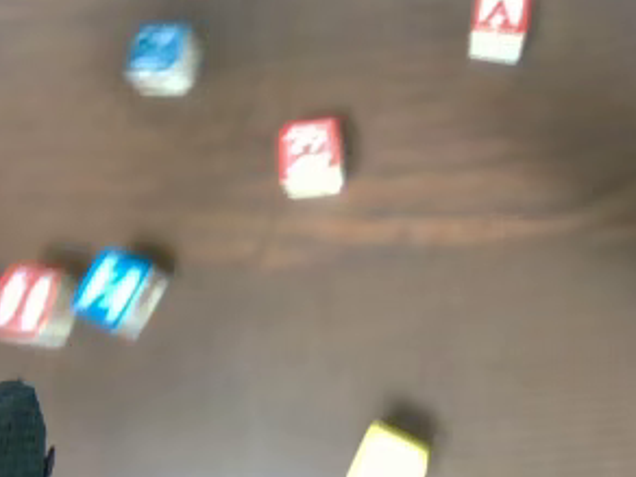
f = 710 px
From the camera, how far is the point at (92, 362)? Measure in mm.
That's 396 mm.
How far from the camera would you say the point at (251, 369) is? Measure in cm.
Around 38.2 cm.
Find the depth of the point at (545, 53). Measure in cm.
Close to 41.0 cm.
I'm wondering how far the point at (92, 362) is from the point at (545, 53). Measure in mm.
Best guess: 313 mm.
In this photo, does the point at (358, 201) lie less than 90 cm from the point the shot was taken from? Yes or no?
yes
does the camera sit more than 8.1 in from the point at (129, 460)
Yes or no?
yes
